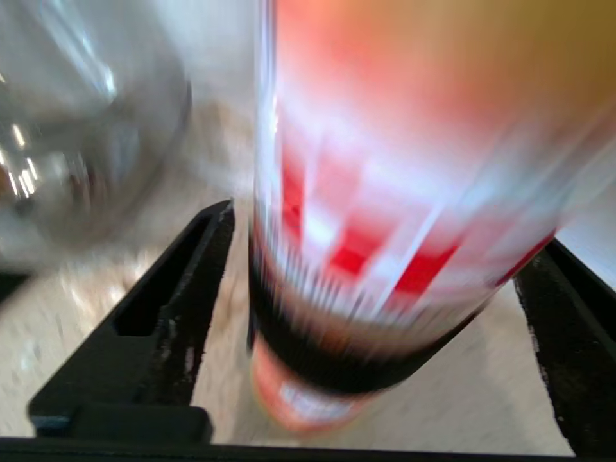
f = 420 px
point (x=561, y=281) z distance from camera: 91 mm
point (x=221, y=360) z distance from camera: 200 mm
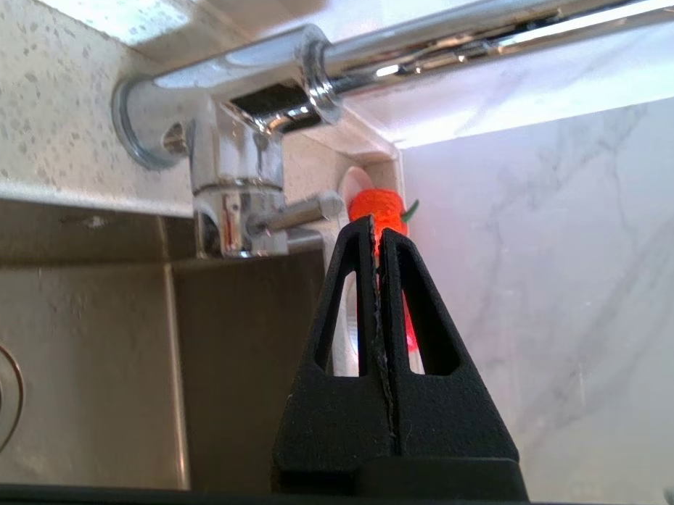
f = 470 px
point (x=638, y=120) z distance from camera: 511 mm
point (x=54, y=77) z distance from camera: 226 mm
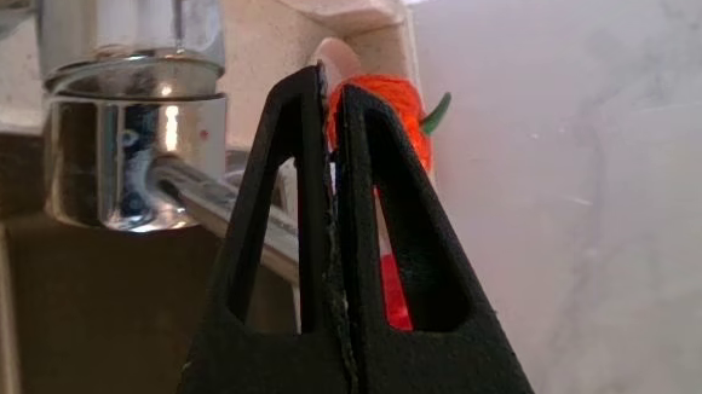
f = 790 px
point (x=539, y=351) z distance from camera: 543 mm
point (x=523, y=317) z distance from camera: 548 mm
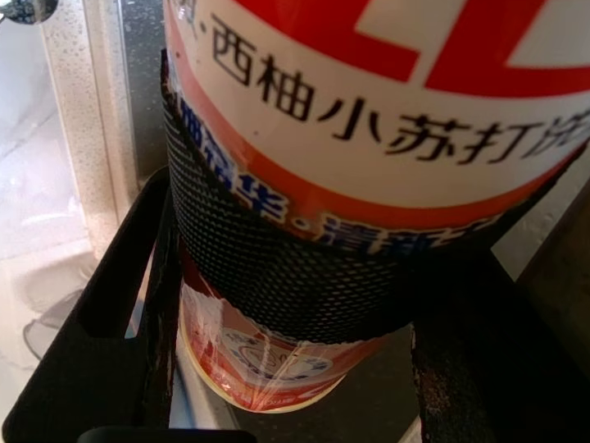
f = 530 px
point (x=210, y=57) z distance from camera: 58 mm
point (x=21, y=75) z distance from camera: 547 mm
